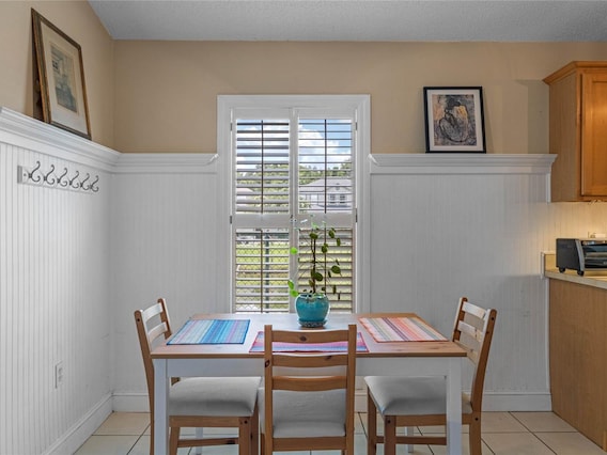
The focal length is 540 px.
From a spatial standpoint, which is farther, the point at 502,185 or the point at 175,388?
the point at 502,185

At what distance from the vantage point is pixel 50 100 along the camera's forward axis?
8.57 ft

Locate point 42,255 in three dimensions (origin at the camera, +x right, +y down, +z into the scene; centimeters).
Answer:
(-124, 13, 257)

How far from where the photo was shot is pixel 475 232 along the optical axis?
3.57m

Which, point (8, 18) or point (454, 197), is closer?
point (8, 18)

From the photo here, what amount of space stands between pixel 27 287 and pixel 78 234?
64 cm

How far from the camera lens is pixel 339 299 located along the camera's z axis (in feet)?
11.5

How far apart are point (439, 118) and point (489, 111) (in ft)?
1.14

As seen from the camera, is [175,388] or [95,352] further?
[95,352]

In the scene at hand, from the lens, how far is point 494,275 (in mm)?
3571

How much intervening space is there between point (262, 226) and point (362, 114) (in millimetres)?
993

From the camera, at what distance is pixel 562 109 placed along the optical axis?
3400mm

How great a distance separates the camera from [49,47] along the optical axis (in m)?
2.65

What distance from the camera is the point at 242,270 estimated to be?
3601 mm

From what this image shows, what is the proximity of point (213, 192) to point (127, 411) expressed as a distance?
5.02ft

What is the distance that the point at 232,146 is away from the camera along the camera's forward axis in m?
3.59

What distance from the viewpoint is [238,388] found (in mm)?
2482

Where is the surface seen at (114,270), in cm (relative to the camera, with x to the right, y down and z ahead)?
(-124, 28, 356)

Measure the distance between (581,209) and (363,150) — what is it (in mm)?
1490

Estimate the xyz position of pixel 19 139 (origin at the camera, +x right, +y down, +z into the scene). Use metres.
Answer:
(-1.21, -0.38, 2.31)

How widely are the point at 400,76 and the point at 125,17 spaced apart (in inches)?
69.5
